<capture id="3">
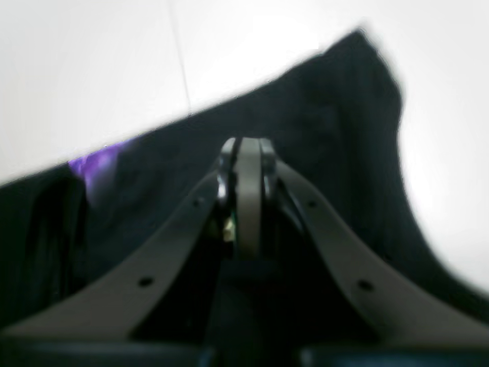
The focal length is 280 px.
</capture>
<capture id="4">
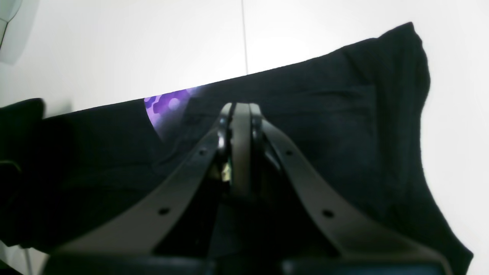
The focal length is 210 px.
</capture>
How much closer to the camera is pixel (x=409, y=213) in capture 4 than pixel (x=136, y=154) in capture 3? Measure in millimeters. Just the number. 85
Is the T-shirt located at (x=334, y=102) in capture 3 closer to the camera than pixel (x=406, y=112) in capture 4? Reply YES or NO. NO
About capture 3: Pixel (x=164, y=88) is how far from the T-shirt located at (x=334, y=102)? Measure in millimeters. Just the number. 142
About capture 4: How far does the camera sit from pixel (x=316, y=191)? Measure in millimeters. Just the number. 67
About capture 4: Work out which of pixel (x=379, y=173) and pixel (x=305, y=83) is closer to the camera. pixel (x=379, y=173)
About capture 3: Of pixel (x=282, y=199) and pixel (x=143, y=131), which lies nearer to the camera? pixel (x=282, y=199)
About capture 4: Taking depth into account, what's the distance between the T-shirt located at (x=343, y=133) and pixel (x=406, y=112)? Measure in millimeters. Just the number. 48
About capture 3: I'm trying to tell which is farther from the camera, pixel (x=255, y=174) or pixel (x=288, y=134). pixel (x=288, y=134)
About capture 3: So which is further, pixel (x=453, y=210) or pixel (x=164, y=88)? pixel (x=164, y=88)
